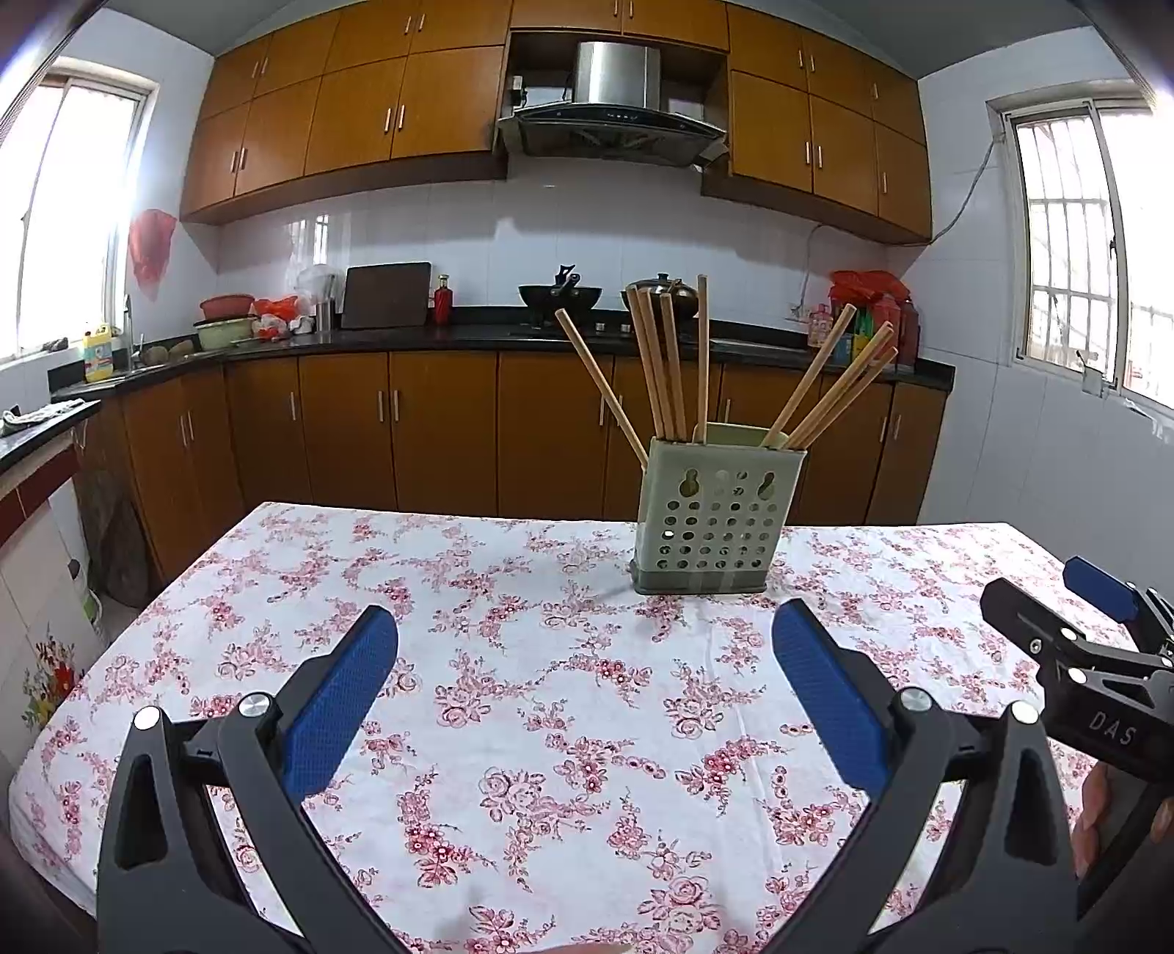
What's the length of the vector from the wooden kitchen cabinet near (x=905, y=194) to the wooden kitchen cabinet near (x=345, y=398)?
99.8 inches
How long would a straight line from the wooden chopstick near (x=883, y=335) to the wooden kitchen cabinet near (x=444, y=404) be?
53.8 inches
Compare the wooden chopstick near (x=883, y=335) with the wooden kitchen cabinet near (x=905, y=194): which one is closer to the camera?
the wooden chopstick
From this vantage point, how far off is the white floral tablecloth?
9.0 inches
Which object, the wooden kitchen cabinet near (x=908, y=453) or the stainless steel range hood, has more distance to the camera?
the wooden kitchen cabinet
